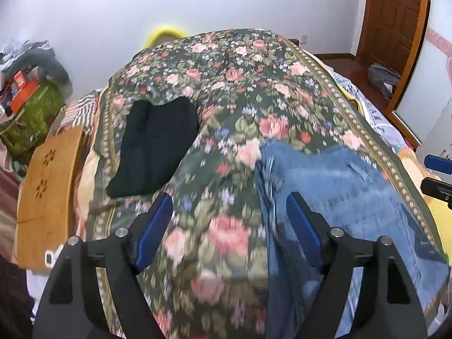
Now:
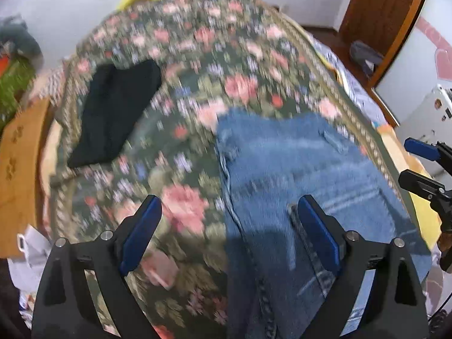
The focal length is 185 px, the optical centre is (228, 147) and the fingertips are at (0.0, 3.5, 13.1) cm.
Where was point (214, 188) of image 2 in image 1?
[256, 217]
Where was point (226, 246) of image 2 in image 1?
[267, 265]
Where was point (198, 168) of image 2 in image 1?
[239, 201]
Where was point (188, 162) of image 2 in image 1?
[232, 195]
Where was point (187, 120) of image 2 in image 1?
[228, 158]
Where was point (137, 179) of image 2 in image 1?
[183, 210]
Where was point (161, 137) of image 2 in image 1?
[204, 172]
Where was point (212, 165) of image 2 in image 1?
[252, 198]
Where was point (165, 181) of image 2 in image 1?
[211, 212]
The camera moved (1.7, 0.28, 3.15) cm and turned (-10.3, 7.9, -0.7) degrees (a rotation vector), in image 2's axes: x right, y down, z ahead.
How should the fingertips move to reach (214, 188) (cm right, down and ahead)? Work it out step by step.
Match in image 1: (256, 217)
Lens distortion: too large to triangulate
Depth ≈ 19.5 cm
Right of the camera = (x - centre x) × depth / focal length = (214 - 228) × 19.5 / 185 = -1.5 cm
Down from the camera = (y - centre y) × depth / focal length = (188 - 147) × 19.5 / 185 = 4.3 cm
Offset = (right, down, depth) - fingertips = (-1.5, 4.3, 19.5) - (0.0, 3.5, 13.1) = (-1.5, 0.8, 6.4) cm
If I closed now, would that point be between the fingertips? no
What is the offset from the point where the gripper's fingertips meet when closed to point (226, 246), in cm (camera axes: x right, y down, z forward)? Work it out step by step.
Match in image 1: (267, 265)
Lens distortion: too large to triangulate
Depth ≈ 14.1 cm
Right of the camera ≈ -0.2 cm
Down from the camera ≈ 8.4 cm
Offset = (right, down, depth) - fingertips = (-0.2, 8.4, 14.1) - (0.0, 3.5, 13.1) = (-0.2, 4.9, 1.0) cm
If I closed now, would that point be between the fingertips? no
